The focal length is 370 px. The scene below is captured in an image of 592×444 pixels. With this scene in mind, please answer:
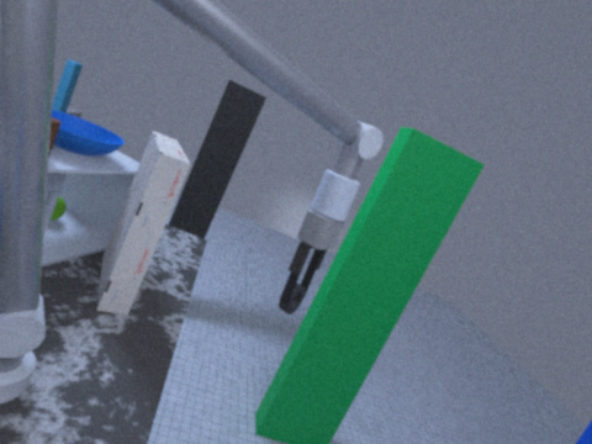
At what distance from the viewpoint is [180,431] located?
1678 millimetres

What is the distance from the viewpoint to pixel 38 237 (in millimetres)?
407

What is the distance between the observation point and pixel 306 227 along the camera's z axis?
2.156 feet

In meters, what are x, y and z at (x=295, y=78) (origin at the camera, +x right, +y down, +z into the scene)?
(0.000, -0.196, 0.496)

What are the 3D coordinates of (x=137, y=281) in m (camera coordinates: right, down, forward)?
(-0.284, 0.106, 0.678)

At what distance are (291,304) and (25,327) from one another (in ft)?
1.38

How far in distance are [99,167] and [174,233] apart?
429 mm

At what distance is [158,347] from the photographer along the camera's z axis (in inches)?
25.87

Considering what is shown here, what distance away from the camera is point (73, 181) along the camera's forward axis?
0.95 m

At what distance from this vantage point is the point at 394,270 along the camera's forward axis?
1688 mm

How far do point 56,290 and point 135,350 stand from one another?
19.1cm

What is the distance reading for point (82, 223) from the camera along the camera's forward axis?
0.92m

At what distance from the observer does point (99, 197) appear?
93.3cm

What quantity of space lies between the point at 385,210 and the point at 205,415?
1.27 meters
